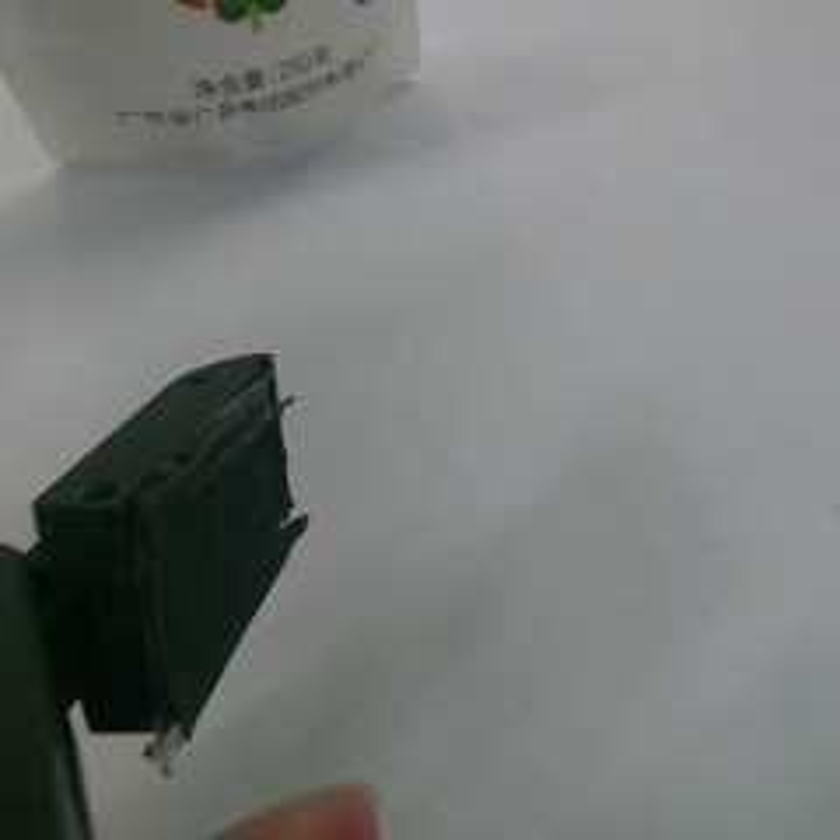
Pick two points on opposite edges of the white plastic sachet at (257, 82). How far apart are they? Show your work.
Physical span ~ 9.9 cm
Opposite edges: (8, 82), (397, 82)
Apparent span = 397 - 8 = 389 px
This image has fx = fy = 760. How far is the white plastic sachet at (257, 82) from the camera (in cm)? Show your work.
Distance = focal length * physical span / apparent span = 760 * 9.9 / 389 = 19.3 cm
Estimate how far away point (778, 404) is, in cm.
18.5
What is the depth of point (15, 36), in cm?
16.7
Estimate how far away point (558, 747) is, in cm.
13.8
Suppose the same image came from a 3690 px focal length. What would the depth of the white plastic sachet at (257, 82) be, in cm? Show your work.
Distance = focal length * physical span / apparent span = 3690 * 9.9 / 389 = 93.9 cm
